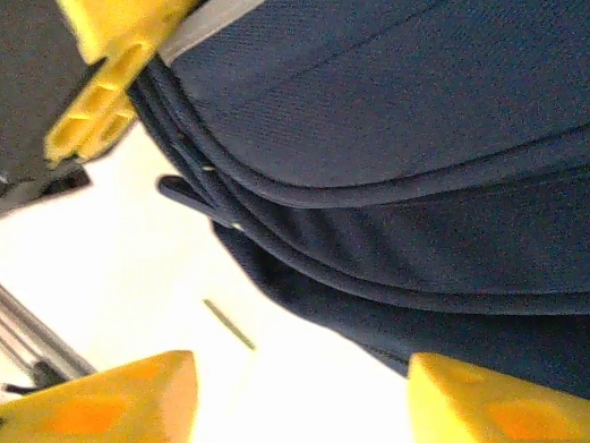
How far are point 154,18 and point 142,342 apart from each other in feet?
1.05

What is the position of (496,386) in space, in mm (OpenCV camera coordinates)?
(34, 28, 74)

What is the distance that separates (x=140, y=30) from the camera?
0.10m

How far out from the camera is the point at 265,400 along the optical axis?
0.952ft

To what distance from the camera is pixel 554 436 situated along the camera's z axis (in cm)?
6.7

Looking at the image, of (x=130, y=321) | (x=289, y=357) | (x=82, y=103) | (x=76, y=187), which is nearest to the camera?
(x=82, y=103)

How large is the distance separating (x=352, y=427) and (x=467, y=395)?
0.20 metres

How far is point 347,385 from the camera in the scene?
0.809ft

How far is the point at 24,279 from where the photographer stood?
0.50 m

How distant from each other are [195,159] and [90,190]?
0.28 metres

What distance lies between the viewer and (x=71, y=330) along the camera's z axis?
0.45 m

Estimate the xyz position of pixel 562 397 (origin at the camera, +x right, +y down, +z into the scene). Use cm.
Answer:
(4.3, 2.8, 7.1)

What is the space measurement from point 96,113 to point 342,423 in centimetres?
21.4

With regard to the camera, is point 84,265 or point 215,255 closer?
point 215,255

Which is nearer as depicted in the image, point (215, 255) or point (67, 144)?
point (67, 144)

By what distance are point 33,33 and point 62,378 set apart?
1.579 ft

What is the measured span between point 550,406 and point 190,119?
11.1 cm

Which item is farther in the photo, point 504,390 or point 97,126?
point 97,126

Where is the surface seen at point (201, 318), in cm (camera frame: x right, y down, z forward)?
(-6.6, 6.8, 31.2)

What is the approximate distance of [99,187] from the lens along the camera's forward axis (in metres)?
0.37

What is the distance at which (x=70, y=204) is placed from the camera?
1.315ft

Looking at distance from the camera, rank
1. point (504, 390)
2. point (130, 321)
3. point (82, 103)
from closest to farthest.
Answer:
point (504, 390)
point (82, 103)
point (130, 321)

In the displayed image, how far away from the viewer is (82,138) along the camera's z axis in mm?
124
